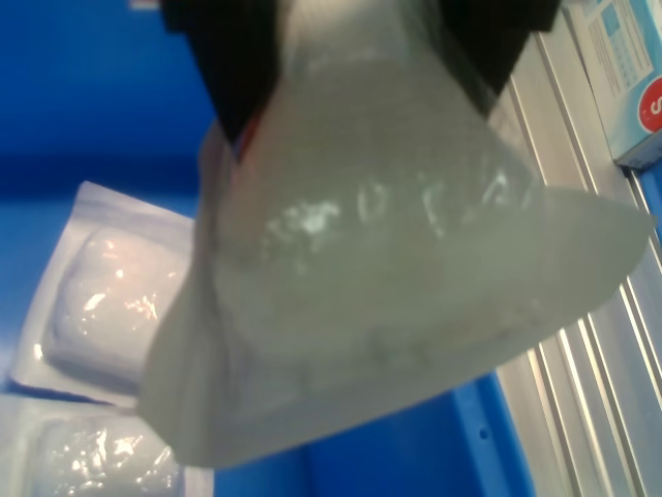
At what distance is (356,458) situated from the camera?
0.218 metres

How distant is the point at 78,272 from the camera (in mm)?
232

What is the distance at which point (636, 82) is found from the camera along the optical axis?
423mm

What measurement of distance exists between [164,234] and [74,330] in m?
0.057

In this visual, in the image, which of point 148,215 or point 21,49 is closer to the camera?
point 21,49

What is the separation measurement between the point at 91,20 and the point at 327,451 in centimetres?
17.6

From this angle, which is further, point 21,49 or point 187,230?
point 187,230

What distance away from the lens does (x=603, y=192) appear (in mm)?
414

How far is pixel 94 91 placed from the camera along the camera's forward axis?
0.246 meters

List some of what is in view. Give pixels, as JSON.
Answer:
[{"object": "held bandage", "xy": [382, 260]}]

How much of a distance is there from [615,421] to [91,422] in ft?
0.857

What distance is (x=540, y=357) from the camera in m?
0.333

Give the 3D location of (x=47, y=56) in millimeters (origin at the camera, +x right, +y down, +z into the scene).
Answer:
(-100, -65, 224)

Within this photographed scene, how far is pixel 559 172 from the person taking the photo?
15.98 inches

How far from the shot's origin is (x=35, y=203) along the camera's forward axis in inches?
10.48

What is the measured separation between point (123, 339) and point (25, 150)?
0.325 ft

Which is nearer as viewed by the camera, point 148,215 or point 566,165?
point 148,215

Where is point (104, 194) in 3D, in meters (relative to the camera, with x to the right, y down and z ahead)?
(-0.095, -0.020, 0.267)
